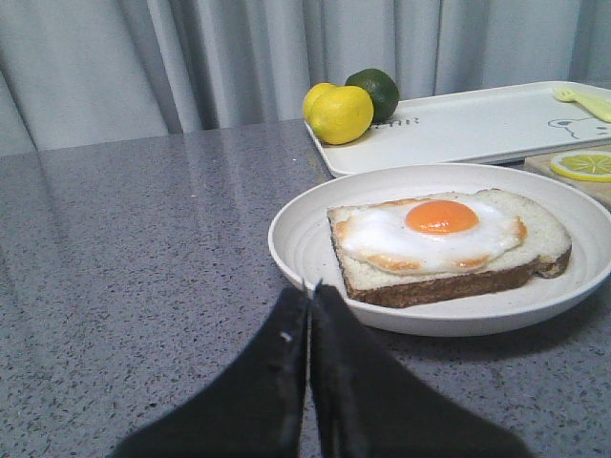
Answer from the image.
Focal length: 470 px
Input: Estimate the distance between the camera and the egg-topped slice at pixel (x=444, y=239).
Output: In this image, the depth of the egg-topped slice at pixel (x=444, y=239) is roughly 265 mm.
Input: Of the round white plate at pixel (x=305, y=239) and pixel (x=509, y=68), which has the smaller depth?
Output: In this photo, of the round white plate at pixel (x=305, y=239) and pixel (x=509, y=68), the one closer to the camera is the round white plate at pixel (x=305, y=239).
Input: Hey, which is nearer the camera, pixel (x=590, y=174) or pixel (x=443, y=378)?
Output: In this photo, of pixel (x=590, y=174) and pixel (x=443, y=378), the one closer to the camera is pixel (x=443, y=378).
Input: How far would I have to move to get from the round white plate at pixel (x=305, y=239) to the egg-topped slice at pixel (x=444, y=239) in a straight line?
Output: The vector from the round white plate at pixel (x=305, y=239) to the egg-topped slice at pixel (x=444, y=239) has a length of 95 mm.
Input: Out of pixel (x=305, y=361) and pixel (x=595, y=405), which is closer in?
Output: Between pixel (x=305, y=361) and pixel (x=595, y=405), the lens is nearest to pixel (x=305, y=361).
